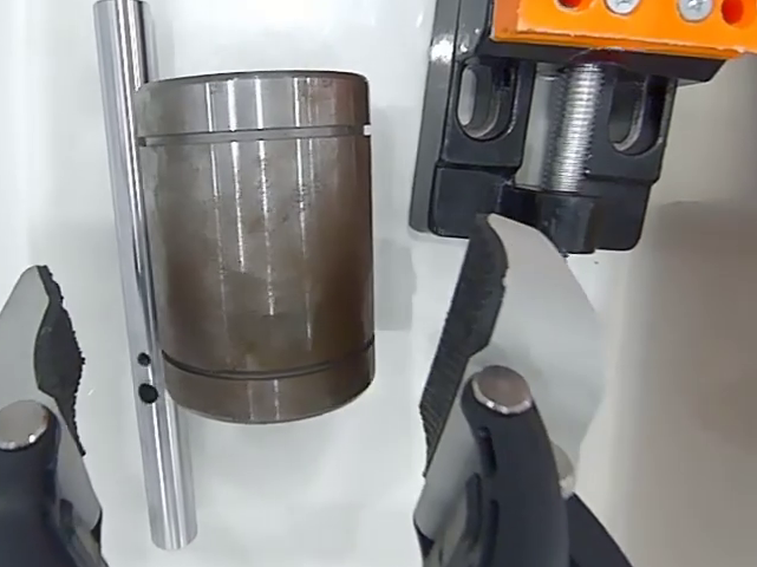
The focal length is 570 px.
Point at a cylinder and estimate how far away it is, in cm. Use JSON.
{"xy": [256, 164], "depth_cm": 11.5}
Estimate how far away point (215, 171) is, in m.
0.116
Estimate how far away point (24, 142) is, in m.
0.155
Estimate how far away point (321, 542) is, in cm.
18.5
